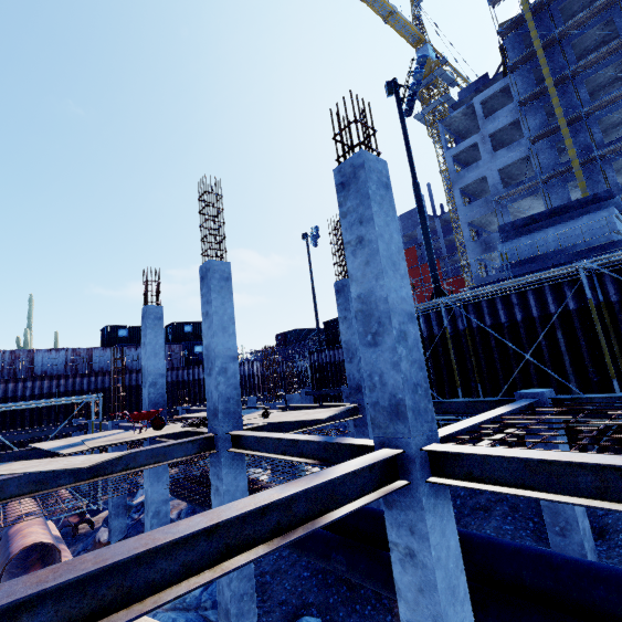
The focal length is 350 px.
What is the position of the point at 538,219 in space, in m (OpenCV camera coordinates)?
(9.74, -3.96, 15.35)

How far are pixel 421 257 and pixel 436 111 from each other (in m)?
27.9

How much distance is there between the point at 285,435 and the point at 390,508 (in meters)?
2.56

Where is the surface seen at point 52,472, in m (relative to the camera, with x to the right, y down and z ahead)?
(-4.51, 2.80, 6.11)

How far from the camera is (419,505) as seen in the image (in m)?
4.29

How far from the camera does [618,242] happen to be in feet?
42.7

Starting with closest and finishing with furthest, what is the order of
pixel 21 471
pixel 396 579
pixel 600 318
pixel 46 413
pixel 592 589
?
1. pixel 396 579
2. pixel 592 589
3. pixel 21 471
4. pixel 600 318
5. pixel 46 413

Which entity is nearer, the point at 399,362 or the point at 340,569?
the point at 399,362

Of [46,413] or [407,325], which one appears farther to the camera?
[46,413]

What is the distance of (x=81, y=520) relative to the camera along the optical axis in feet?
51.9

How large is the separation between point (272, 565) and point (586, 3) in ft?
163

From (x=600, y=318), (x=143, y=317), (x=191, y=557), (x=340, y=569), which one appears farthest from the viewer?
(x=143, y=317)

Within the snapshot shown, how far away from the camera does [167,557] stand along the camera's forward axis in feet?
8.61

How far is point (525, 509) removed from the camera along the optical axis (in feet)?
33.0

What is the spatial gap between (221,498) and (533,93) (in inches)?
1598

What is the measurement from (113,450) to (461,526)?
44.4 feet

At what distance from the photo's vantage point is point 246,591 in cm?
765

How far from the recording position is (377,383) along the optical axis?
478 cm

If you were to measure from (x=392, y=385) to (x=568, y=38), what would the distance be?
42.8 meters

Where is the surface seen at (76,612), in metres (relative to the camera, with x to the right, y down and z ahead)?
(-1.47, 1.88, 2.23)

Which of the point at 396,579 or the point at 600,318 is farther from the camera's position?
the point at 600,318

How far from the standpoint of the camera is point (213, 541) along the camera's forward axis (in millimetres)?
2864

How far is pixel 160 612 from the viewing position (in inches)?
346
